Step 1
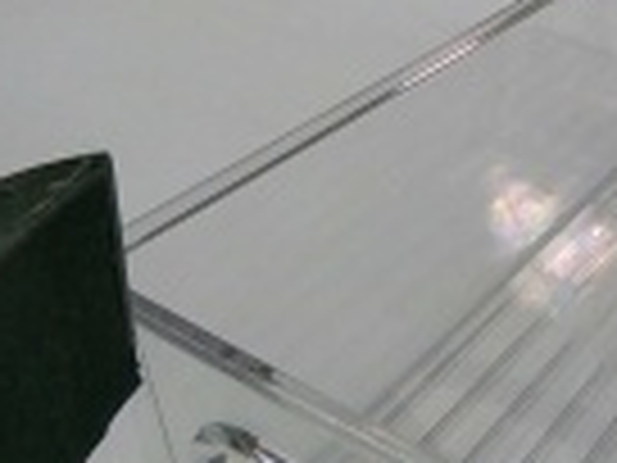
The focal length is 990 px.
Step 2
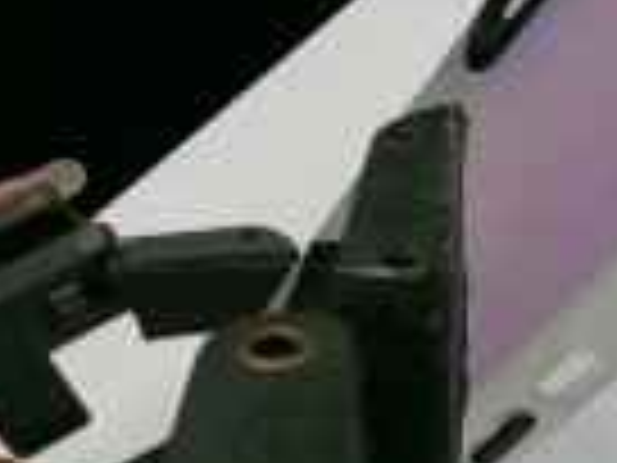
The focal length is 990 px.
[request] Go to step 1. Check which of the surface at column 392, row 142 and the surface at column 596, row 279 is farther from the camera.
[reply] the surface at column 596, row 279
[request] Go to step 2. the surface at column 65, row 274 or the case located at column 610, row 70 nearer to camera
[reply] the case located at column 610, row 70
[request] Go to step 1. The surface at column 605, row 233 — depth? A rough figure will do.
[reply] approximately 26 centimetres
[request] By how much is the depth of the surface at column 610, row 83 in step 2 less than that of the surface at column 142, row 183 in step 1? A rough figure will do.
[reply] 19 centimetres
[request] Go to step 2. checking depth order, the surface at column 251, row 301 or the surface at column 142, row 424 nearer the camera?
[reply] the surface at column 251, row 301
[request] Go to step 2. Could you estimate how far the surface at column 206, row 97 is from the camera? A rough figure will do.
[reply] approximately 114 centimetres
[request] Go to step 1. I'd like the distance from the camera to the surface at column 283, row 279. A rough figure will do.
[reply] approximately 18 centimetres
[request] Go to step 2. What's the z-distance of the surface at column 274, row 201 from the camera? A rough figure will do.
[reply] approximately 43 centimetres
